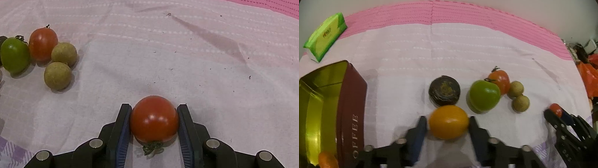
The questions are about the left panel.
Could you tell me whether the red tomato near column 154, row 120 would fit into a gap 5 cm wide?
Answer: Yes.
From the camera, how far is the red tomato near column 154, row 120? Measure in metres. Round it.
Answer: 0.10
